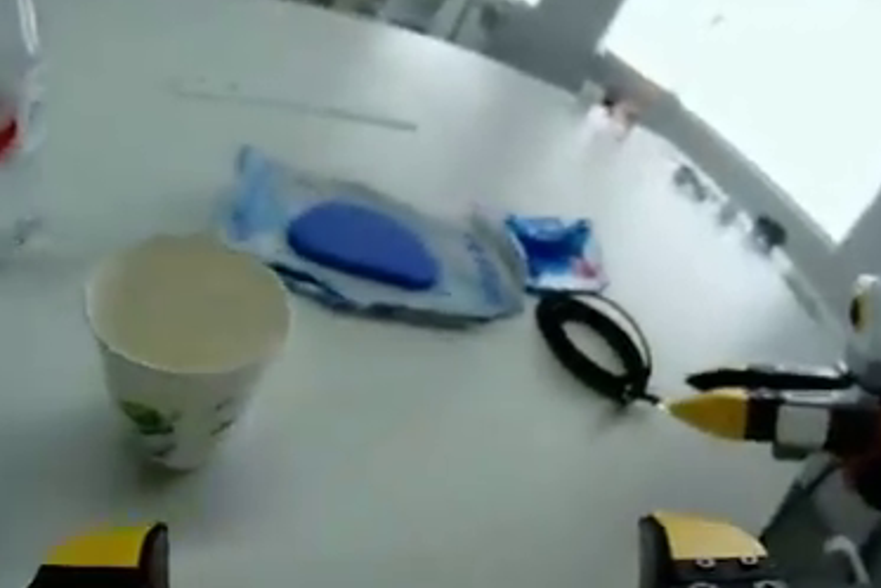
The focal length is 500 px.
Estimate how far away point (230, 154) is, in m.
0.388
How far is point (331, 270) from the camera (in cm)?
32.5
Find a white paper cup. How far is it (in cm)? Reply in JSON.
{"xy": [185, 310], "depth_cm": 19.1}
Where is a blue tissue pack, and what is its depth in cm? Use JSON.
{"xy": [348, 246], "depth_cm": 33.5}
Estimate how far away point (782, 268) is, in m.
1.152
